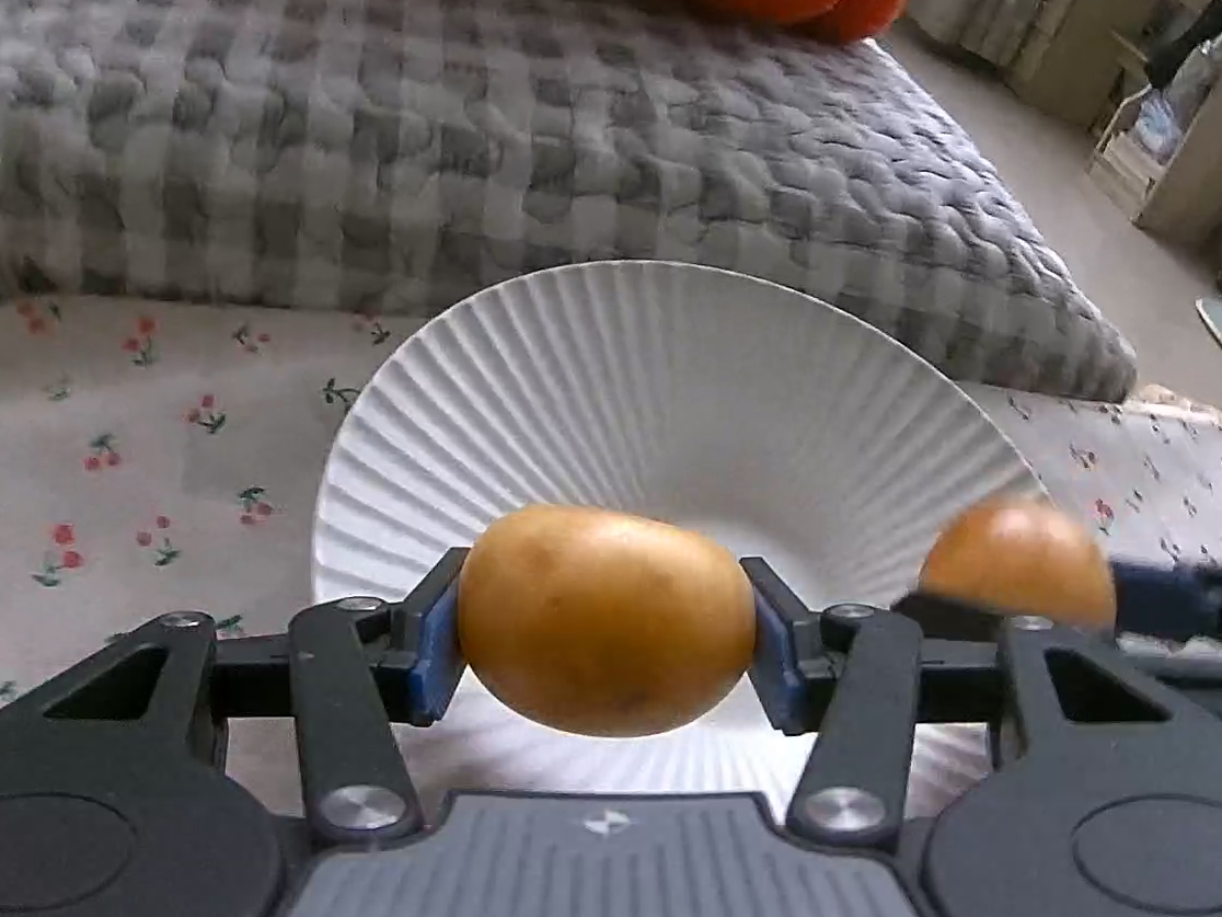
Before I do anything, I need to know how wide the oval yellow-brown fruit at (596, 619) is. Roughly is fine. Tell me briefly. The oval yellow-brown fruit at (596, 619): about 2 inches.
